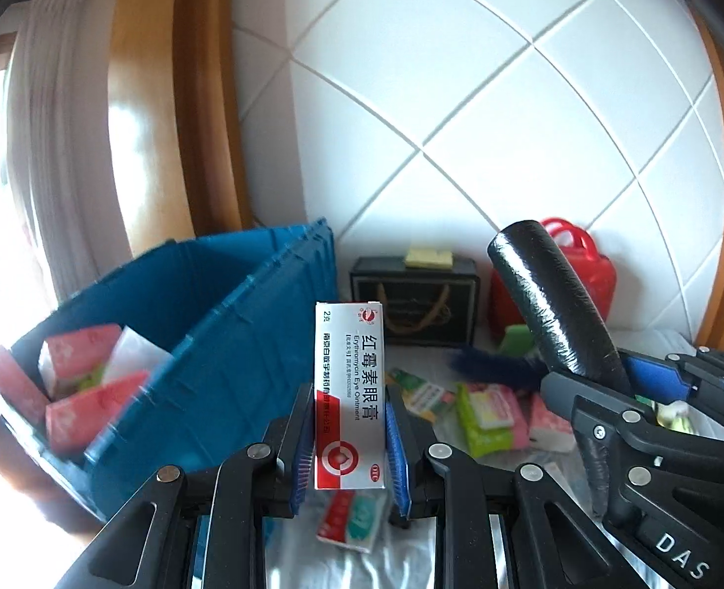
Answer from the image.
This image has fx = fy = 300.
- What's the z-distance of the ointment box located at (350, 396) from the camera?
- 0.103m
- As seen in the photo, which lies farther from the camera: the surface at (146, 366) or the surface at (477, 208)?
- the surface at (477, 208)
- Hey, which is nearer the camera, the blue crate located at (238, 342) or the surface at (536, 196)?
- the blue crate located at (238, 342)
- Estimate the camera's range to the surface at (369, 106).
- 0.613m
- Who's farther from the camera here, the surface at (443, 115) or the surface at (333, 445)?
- the surface at (443, 115)
